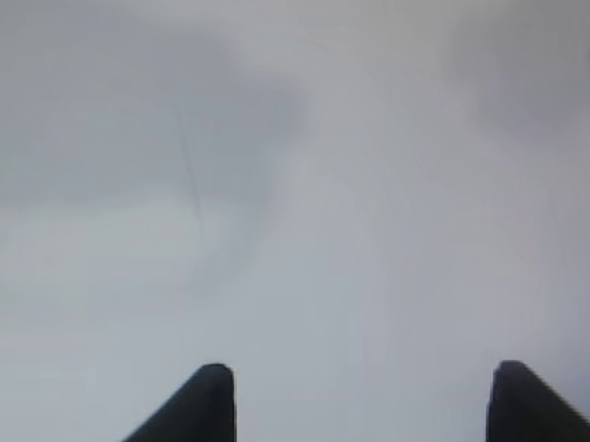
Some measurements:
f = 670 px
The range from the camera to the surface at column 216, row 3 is 10.1 inches.
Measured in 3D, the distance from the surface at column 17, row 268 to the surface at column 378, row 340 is 5.7 inches.
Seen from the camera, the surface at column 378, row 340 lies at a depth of 10.8 inches.
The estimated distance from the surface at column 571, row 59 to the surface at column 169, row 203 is 6.6 inches.
